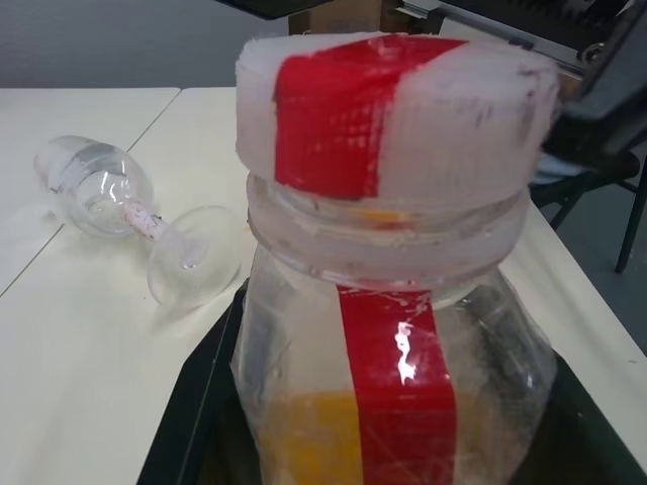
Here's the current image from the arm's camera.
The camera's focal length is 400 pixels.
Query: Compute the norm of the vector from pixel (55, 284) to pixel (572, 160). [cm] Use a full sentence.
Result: A straight line from pixel (55, 284) to pixel (572, 160) would be 31.3 cm long.
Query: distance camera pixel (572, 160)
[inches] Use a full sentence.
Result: The depth of pixel (572, 160) is 2.9 in.
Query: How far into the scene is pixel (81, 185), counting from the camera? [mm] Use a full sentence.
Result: Relative to the camera, pixel (81, 185) sits at a depth of 276 mm.
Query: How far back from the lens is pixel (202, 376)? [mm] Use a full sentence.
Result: In this image, the depth of pixel (202, 376) is roughly 63 mm.
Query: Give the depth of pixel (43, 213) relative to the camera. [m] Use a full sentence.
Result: In this image, the depth of pixel (43, 213) is roughly 0.345 m.
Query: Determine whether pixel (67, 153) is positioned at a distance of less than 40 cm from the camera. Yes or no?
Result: yes
